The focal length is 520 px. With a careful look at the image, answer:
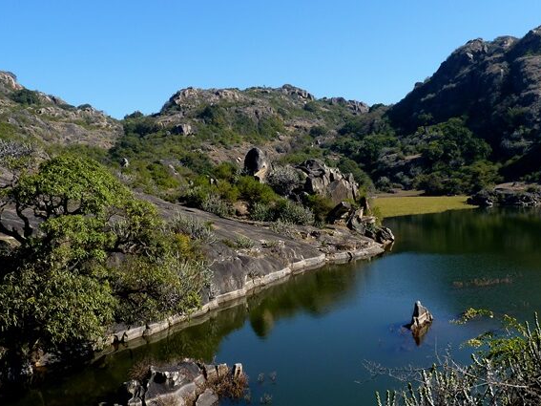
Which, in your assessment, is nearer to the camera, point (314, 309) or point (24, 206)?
point (24, 206)

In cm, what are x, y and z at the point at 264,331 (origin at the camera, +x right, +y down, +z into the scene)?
(-34, 846, 3406)

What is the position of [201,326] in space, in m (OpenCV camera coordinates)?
(-4.57, 8.28, 35.26)

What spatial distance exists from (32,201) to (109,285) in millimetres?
5390

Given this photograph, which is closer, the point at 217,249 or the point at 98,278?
the point at 98,278

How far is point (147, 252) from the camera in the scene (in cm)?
2860

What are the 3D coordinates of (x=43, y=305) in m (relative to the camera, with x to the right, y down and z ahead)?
(-9.57, 4.33, 22.80)

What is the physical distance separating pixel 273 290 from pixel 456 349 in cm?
1989

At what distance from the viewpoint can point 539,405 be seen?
11010mm

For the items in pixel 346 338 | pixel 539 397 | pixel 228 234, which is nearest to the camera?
pixel 539 397

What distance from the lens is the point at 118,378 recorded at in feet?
87.3

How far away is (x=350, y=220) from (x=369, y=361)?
1754 inches

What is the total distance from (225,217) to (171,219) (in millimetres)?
17056

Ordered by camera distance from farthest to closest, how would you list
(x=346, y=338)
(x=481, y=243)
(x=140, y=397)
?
(x=481, y=243) > (x=346, y=338) > (x=140, y=397)

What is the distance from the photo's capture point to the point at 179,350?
3085 cm

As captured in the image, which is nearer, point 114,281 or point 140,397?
point 140,397

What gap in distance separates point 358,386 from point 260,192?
49.7m

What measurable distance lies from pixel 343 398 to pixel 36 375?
50.2ft

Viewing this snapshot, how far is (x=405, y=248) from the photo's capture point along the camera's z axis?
64.2 metres

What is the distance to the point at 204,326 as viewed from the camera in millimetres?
35278

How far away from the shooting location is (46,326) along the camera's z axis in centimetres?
2297

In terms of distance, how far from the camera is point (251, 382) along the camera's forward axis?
25196mm

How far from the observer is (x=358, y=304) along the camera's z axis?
39.1 metres
